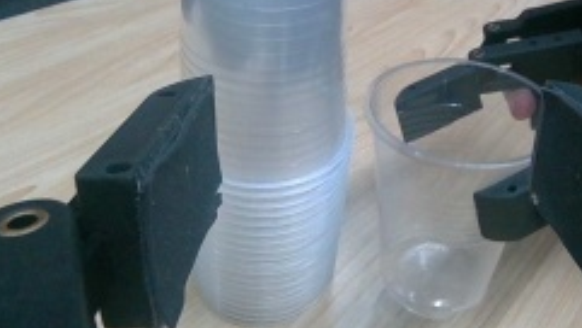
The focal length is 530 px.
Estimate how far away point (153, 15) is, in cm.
45.3
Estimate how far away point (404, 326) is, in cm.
24.2
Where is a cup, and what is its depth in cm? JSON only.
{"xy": [455, 141], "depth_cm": 23.1}
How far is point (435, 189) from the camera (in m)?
0.181
